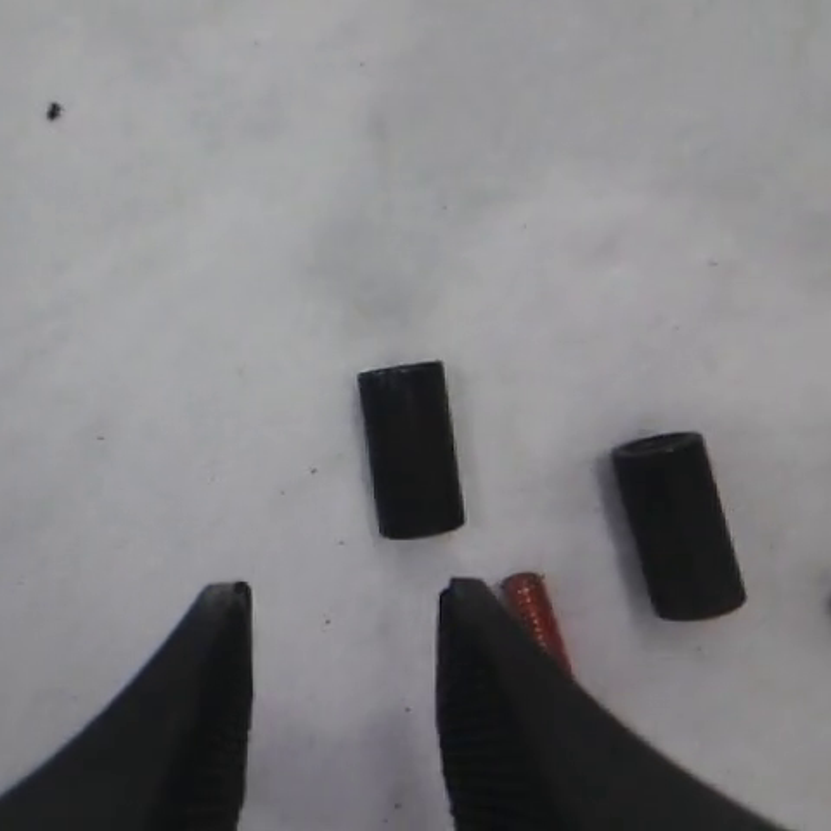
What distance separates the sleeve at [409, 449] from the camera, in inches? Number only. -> 6.8
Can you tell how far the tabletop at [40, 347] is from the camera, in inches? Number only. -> 7.3
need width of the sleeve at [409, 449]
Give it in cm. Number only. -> 1.8
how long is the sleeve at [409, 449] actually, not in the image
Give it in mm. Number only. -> 36
